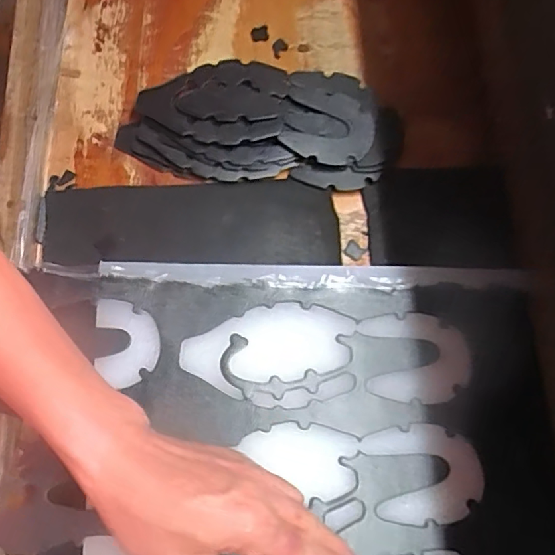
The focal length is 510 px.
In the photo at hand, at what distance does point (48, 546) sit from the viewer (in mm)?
300

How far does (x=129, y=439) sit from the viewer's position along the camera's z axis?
0.875 ft

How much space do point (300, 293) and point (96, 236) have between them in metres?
0.17

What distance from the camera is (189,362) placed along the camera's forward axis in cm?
35.8

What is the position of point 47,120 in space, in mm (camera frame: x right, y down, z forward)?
(-203, -138, 428)

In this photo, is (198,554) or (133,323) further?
(133,323)

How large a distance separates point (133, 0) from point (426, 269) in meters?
0.36

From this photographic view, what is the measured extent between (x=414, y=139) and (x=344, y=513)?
12.10 inches

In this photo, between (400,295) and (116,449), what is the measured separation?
0.783 ft

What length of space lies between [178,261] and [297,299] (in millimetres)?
93

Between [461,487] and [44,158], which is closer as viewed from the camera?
[461,487]

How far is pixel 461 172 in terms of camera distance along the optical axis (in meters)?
0.46

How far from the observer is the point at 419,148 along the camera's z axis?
471mm

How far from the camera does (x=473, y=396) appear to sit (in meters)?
0.38

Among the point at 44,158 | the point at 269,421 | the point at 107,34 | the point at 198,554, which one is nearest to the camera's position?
the point at 198,554

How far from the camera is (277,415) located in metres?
0.36

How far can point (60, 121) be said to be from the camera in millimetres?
444

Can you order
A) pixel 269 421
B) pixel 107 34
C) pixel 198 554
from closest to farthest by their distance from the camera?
1. pixel 198 554
2. pixel 269 421
3. pixel 107 34

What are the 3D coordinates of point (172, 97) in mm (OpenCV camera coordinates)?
(-93, -152, 441)

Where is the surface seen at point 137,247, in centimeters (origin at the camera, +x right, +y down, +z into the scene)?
(-11.2, -2.3, 39.3)

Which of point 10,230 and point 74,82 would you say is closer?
point 10,230

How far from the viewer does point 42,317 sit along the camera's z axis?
28.6 cm

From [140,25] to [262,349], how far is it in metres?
0.33
